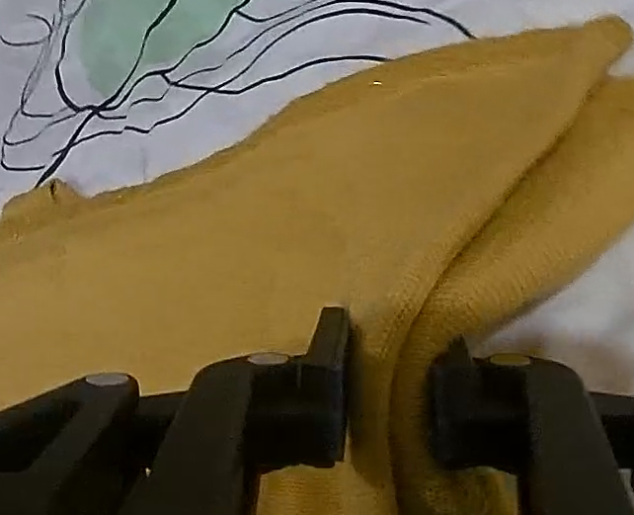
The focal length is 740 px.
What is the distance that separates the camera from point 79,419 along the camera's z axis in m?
0.086

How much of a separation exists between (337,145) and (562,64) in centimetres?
7.1

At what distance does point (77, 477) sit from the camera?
7.3cm

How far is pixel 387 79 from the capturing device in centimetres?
21.9

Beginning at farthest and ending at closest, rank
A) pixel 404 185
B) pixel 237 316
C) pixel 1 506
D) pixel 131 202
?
pixel 131 202 > pixel 237 316 > pixel 404 185 > pixel 1 506

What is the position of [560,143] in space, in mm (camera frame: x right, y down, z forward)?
(58, -27, 169)

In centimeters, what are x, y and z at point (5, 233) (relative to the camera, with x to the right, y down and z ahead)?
(-16.4, -0.9, 36.4)

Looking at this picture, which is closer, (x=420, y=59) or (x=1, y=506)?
(x=1, y=506)

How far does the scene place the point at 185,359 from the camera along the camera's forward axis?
0.723ft

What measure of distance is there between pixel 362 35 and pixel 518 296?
0.157m

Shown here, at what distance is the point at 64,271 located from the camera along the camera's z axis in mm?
284

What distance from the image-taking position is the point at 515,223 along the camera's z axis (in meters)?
0.163

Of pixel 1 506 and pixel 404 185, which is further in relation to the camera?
pixel 404 185

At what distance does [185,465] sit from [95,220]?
0.795 feet

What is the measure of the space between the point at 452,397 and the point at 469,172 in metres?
0.085

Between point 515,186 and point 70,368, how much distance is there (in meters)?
0.168

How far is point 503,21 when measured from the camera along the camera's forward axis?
0.794ft

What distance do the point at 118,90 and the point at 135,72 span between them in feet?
0.046

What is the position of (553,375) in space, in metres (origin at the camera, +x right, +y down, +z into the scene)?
(0.032, 0.017, 0.097)

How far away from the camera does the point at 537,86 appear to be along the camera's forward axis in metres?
0.179

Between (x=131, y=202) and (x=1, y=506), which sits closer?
(x=1, y=506)

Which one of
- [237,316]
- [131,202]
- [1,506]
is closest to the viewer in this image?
[1,506]

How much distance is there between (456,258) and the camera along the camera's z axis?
164mm
